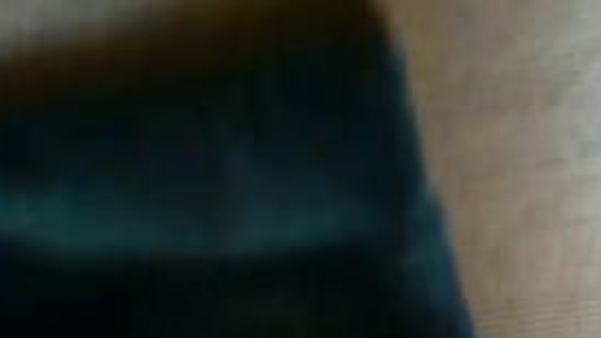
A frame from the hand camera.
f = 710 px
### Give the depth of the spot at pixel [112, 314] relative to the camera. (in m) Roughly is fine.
0.13

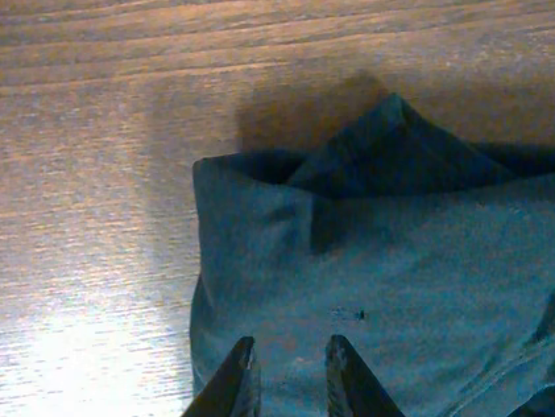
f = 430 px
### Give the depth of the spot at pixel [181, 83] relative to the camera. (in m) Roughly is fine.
0.16

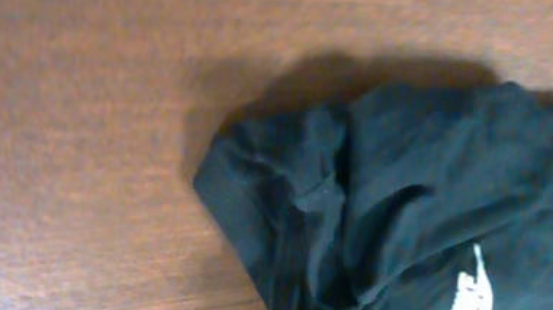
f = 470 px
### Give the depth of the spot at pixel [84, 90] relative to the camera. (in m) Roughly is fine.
0.21

